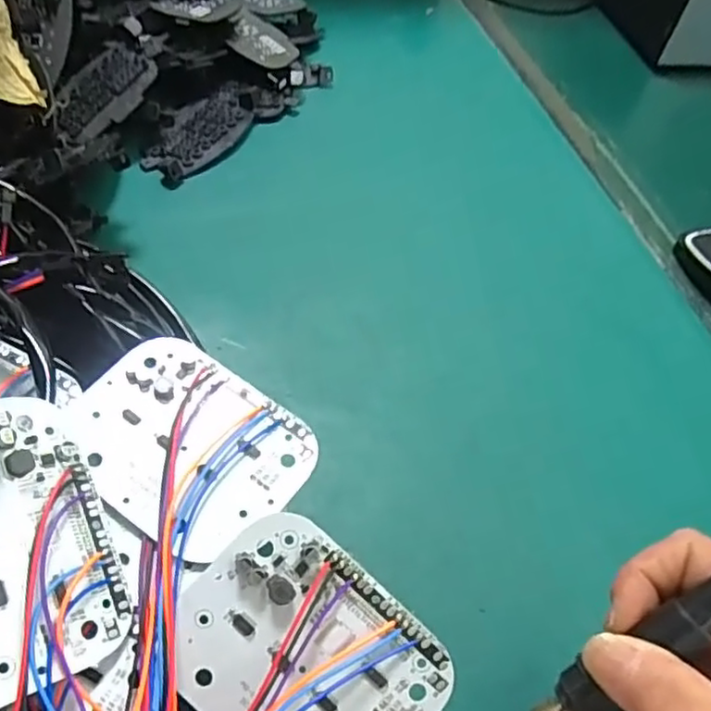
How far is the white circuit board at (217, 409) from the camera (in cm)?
28.4
